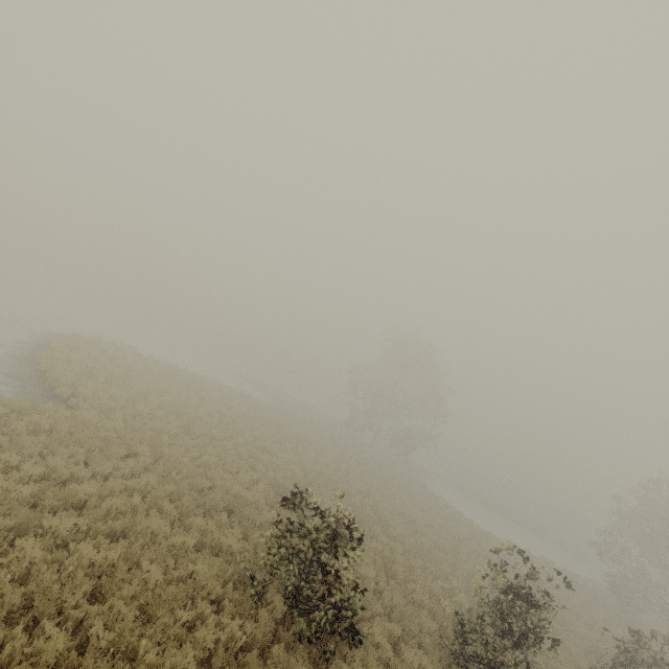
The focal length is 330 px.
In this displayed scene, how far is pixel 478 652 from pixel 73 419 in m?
14.5

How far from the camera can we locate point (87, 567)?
6676 millimetres

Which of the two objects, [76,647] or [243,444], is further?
[243,444]

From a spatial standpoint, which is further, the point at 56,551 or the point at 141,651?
the point at 56,551

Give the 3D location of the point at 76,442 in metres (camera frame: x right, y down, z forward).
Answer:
(-8.39, 3.52, 10.89)

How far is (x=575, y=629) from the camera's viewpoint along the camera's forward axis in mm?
18031

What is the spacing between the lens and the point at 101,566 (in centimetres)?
709

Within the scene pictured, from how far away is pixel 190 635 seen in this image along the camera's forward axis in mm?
6598

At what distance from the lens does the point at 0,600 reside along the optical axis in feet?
17.0

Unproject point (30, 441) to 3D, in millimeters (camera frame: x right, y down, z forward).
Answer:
(-8064, 2845, 8883)

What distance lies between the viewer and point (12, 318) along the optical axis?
2144 cm

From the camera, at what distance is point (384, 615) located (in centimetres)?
1099

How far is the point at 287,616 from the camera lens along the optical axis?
8523 millimetres

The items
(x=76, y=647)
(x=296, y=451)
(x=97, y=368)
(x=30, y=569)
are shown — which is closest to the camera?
(x=76, y=647)

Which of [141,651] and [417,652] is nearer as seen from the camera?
[141,651]

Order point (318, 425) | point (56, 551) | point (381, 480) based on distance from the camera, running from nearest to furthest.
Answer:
point (56, 551)
point (381, 480)
point (318, 425)

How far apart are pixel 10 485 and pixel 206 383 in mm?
24035

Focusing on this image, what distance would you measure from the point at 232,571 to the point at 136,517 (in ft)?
9.28

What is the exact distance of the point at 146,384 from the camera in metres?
21.0

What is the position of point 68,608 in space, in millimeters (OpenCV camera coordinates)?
(-4595, 4739, 5777)

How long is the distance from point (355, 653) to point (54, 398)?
1411 centimetres
